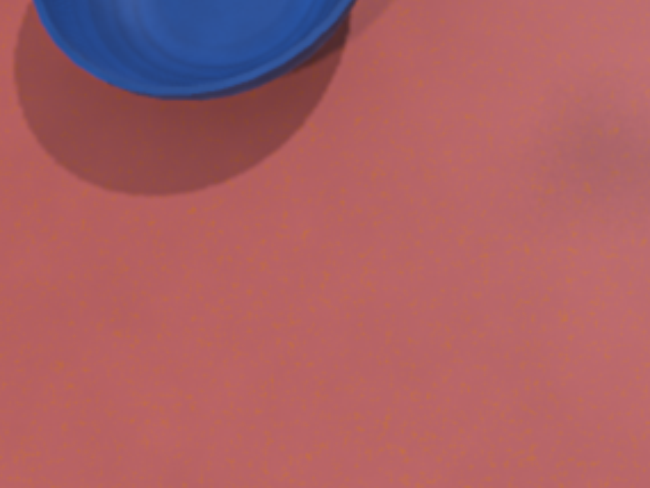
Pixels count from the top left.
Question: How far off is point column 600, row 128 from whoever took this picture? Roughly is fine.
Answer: 0.35 m

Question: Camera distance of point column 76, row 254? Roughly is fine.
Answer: 0.37 m

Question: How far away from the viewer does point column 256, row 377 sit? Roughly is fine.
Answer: 0.34 m

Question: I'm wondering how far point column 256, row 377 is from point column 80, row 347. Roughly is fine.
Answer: 0.07 m

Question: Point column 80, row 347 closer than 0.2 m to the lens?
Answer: No

